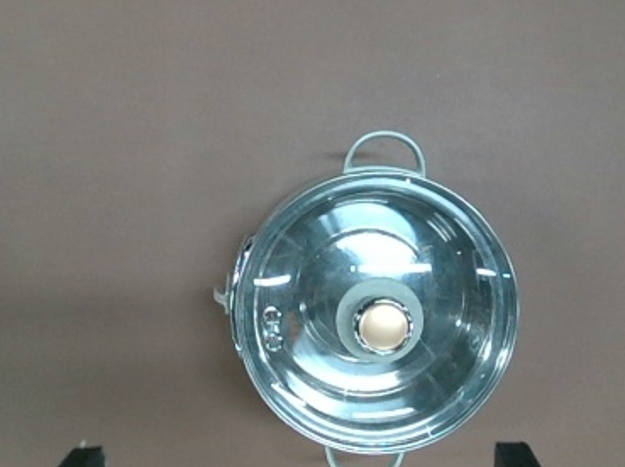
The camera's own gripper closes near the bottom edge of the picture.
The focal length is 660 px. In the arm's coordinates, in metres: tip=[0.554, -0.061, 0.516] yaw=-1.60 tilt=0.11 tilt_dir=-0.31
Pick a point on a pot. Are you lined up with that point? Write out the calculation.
Pot: at (375, 313)
Where the gripper would land: (315, 273)
Error right in the image ≈ 0.047 m
Error up in the image ≈ -0.020 m
Image right, in the arm's axes = (cos(yaw), sin(yaw)) = (cos(-1.60), sin(-1.60)) = (-0.029, -1.000)
Image up, in the arm's axes = (-sin(yaw), cos(yaw)) = (1.000, -0.029)
Move = error right × image right + error up × image up = 0.047 × (-0.029, -1.000) + (-0.020) × (1.000, -0.029) = (-0.021, -0.046) m
Target = tip + move = (0.554, -0.061) + (-0.021, -0.046) = (0.533, -0.107) m
Distance to move = √((-0.021)² + (-0.046)²) = 0.051 m
Lined up (within 0.02 m)? 0.051 ≥ 0.02, so no
